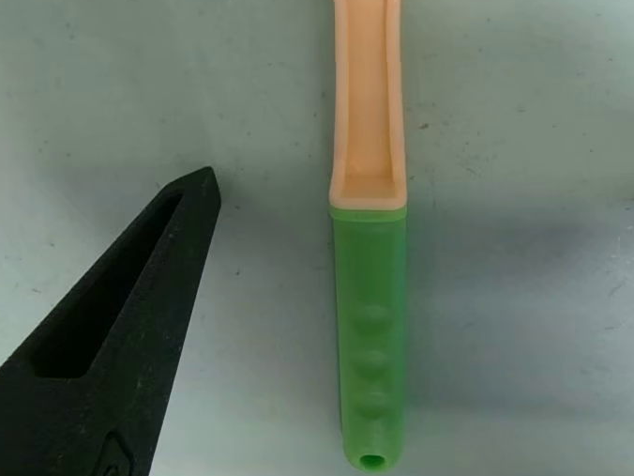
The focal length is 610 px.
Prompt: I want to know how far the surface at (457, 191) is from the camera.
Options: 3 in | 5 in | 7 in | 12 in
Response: 5 in

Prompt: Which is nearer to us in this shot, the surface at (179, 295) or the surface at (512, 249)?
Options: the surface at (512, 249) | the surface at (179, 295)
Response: the surface at (179, 295)

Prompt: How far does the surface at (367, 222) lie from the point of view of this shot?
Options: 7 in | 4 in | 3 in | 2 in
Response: 4 in

